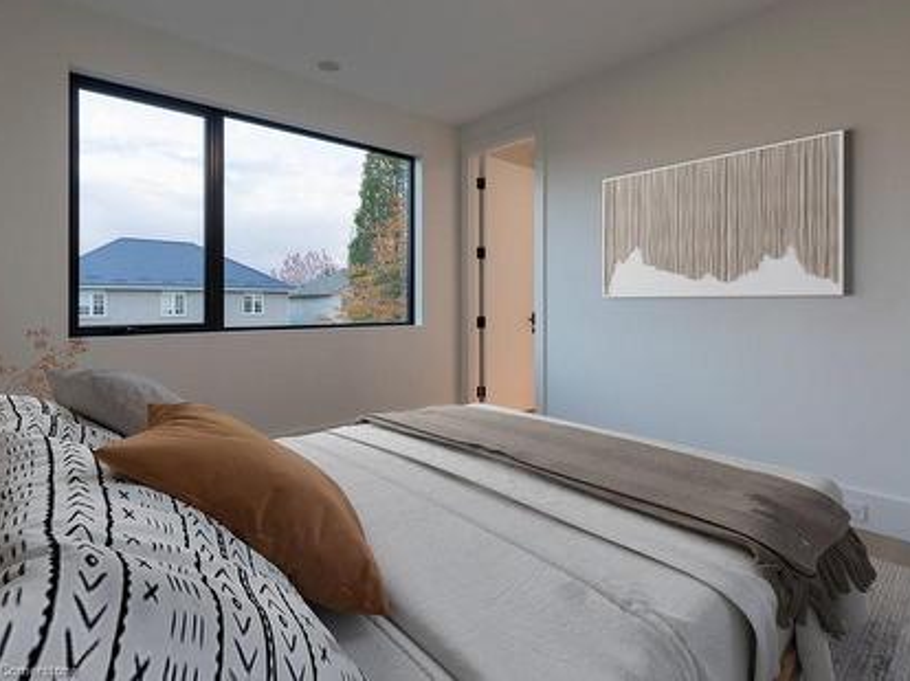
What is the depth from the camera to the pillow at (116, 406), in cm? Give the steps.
Opposite edges: (49, 378), (183, 401)
Actual size parallel to the image plane ≈ 33.8 cm
Size in pixels = √((183 - 49)² + (401 - 378)²) = 136 px
Focal length ≈ 530 px
Distance from the camera = focal length × actual size / size in pixels = 530 × 33.8 / 136 = 131.7 cm
